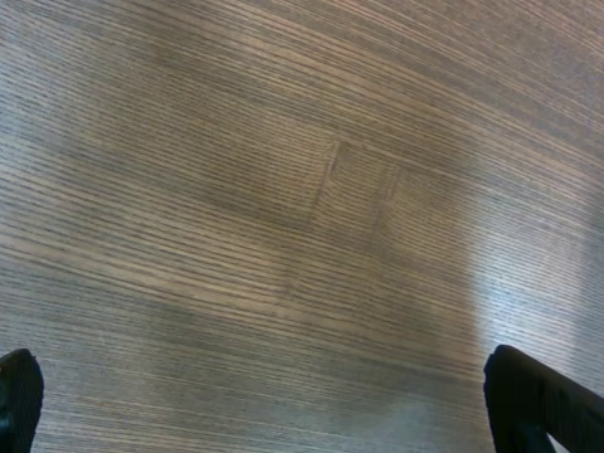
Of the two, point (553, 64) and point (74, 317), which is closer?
point (74, 317)

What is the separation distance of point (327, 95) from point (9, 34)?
0.459 ft

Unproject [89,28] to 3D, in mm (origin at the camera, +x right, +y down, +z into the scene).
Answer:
(-90, -84, 166)

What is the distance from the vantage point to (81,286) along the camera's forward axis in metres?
0.173

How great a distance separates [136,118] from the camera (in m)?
0.175

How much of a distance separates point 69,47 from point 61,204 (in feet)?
0.218

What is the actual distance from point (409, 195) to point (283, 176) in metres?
0.070

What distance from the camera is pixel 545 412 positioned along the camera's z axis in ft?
0.241

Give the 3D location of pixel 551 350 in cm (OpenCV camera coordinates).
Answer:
(15.5, 7.7, 26.3)

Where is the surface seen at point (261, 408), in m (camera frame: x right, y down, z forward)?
(-0.021, 0.092, 0.205)

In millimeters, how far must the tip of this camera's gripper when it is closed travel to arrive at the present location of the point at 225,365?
112

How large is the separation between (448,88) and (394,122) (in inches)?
1.48

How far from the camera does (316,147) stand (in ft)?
0.666

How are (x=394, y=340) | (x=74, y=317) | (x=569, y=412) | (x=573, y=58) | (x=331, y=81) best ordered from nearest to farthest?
(x=569, y=412) → (x=74, y=317) → (x=331, y=81) → (x=394, y=340) → (x=573, y=58)

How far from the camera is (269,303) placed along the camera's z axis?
0.202 metres

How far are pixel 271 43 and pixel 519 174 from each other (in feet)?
0.522

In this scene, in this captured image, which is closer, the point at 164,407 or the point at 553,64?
the point at 164,407

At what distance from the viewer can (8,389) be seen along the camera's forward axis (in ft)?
0.239

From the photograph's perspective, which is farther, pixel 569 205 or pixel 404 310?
pixel 569 205

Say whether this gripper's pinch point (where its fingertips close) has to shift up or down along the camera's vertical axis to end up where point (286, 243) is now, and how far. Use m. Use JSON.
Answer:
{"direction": "up", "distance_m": 0.026}

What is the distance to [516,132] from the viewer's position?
0.241 meters

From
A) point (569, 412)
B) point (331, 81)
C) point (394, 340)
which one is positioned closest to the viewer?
point (569, 412)

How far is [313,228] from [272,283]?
0.113 ft

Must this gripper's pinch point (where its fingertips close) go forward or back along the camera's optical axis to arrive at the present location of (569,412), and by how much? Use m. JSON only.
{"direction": "back", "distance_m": 0.026}

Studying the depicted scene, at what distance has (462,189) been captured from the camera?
23.2 cm

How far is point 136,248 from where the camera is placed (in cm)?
17.9

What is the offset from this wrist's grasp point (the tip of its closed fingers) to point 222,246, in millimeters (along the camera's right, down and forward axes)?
(-30, -25, 97)
